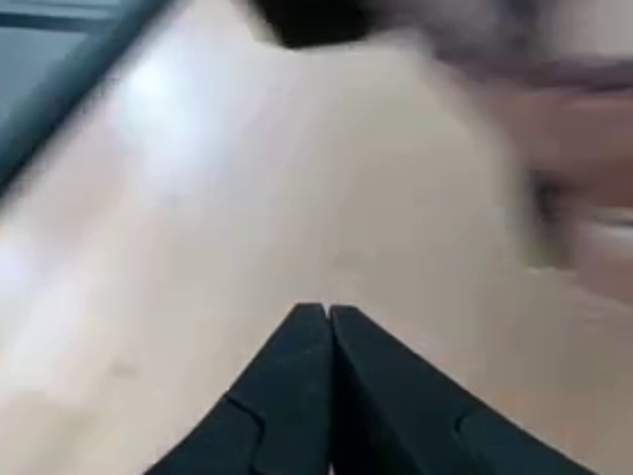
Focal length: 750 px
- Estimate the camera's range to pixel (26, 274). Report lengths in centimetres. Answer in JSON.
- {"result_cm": 25.6}
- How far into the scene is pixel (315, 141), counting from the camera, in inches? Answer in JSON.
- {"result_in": 10.9}
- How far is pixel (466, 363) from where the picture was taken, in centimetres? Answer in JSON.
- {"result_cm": 20.6}
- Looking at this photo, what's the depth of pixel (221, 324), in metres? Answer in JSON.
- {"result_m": 0.228}
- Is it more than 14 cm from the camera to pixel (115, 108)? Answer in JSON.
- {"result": true}
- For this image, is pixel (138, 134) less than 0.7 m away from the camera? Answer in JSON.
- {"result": true}
